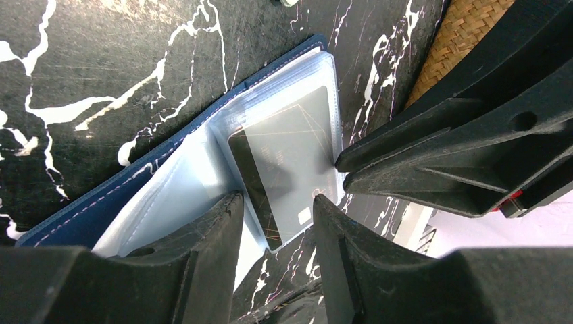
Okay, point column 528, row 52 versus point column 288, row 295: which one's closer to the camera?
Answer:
point column 528, row 52
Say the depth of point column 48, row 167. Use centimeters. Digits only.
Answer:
8.9
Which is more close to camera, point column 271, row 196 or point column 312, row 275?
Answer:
point column 271, row 196
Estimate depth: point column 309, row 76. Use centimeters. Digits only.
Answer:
13.4
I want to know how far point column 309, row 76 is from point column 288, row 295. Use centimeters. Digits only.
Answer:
19.1
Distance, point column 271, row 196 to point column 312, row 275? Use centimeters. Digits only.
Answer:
14.8
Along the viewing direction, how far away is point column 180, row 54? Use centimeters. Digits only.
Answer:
10.7
